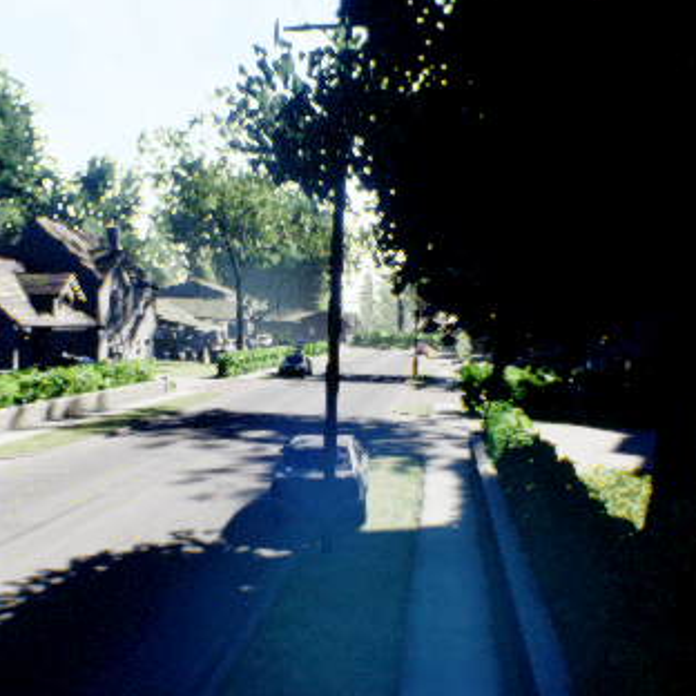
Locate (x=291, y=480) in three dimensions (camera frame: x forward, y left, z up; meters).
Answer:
(13.75, 1.12, -2.60)

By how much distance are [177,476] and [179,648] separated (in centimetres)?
996

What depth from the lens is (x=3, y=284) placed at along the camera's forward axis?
145ft

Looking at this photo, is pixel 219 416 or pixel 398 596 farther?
pixel 219 416

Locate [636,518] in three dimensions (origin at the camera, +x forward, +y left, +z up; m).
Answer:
(16.29, -6.34, -3.81)

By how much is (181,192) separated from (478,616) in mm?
56918

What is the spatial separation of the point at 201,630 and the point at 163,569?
241 centimetres

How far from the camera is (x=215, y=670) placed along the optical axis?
803 cm

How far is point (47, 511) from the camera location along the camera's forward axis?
1443 centimetres

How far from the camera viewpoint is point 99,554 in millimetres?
12019

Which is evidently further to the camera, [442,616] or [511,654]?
[442,616]

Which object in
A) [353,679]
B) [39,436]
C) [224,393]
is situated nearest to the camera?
[353,679]

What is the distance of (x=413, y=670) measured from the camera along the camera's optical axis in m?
8.41

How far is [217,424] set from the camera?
28.1 meters

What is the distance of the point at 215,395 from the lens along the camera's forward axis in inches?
1494

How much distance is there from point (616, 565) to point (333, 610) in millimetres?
4020

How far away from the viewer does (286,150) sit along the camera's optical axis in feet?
33.6

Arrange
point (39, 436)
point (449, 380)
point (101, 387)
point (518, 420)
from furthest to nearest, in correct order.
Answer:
1. point (449, 380)
2. point (101, 387)
3. point (39, 436)
4. point (518, 420)

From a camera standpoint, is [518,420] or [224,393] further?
[224,393]

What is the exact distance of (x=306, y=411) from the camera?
33.5 metres

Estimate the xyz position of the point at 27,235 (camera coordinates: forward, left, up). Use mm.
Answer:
(52249, 24160, 8441)

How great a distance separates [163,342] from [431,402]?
4281 cm

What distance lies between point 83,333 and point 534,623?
4882cm
